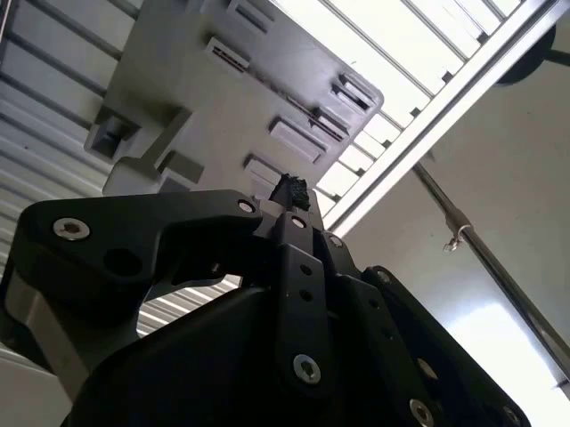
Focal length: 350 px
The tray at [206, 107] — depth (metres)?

It's roughly 0.329 metres from the lens.

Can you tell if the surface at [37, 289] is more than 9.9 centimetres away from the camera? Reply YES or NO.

NO

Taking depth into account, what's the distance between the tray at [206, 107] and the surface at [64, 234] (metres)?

Approximately 0.282 metres.

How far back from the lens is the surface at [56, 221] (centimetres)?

Its depth is about 7.0 centimetres.

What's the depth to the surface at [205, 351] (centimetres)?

Looks like 6.5 centimetres.

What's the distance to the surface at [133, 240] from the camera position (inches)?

That's 3.0 inches.

